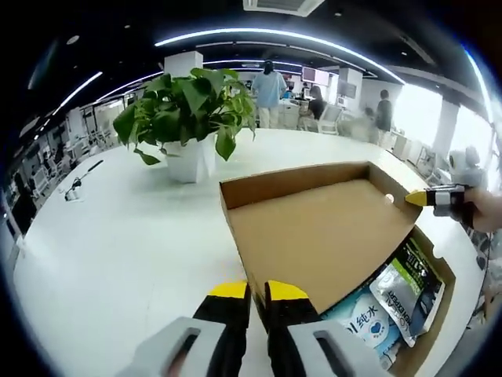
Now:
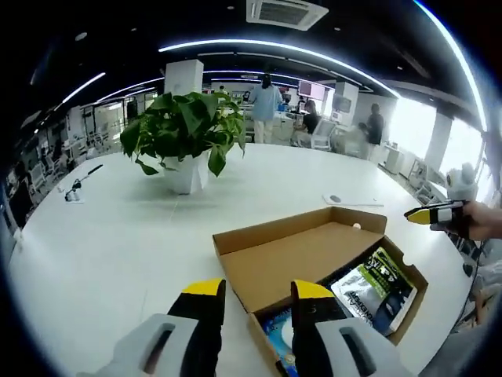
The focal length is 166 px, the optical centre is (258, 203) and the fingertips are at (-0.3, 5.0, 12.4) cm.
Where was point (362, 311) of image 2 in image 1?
[399, 312]
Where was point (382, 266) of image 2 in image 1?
[414, 259]
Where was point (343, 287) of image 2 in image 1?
[381, 286]
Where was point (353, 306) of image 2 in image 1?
[391, 308]
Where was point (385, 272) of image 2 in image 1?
[418, 266]
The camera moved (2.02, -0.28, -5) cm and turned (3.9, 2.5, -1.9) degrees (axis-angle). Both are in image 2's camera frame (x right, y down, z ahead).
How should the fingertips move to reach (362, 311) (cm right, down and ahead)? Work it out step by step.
Same point in image 1: (399, 312)
Lens distortion: too large to triangulate
Estimated depth: about 16.0 cm
Right of the camera: about 14.4 cm
Down from the camera: about 14.8 cm
From the fingertips = (right, down, depth) - fingertips = (14.4, 14.8, 16.0) - (-0.3, 5.0, 12.4) = (14.7, 9.8, 3.6) cm
Between the fingers? no
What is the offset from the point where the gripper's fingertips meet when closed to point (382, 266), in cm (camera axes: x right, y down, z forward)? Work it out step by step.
Same point in image 1: (414, 259)
Lens distortion: too large to triangulate
Estimated depth: about 21.6 cm
Right of the camera: about 21.9 cm
Down from the camera: about 11.0 cm
From the fingertips = (right, down, depth) - fingertips = (21.9, 11.0, 21.6) - (-0.3, 5.0, 12.4) = (22.2, 6.0, 9.2) cm
Between the fingers? no
